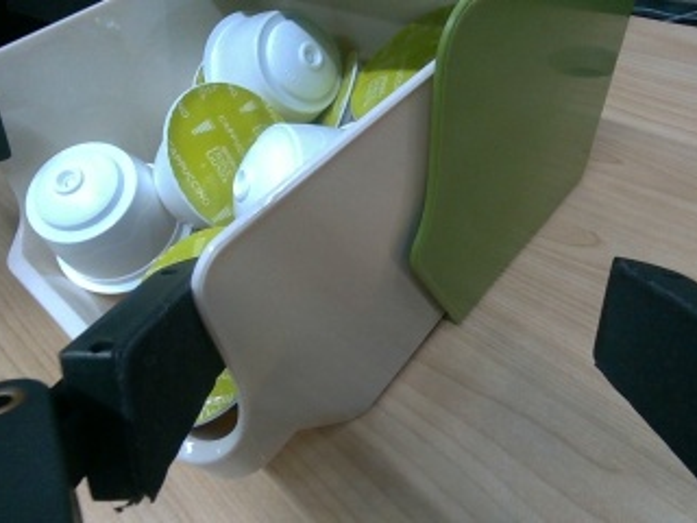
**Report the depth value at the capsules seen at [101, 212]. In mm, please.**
161 millimetres

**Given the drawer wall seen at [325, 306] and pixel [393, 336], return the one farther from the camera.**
pixel [393, 336]

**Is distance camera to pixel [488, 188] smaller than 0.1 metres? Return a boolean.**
false

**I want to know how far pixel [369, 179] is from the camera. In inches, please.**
3.6 inches

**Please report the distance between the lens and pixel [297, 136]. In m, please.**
0.161 metres

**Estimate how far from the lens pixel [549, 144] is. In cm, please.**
18.0 centimetres

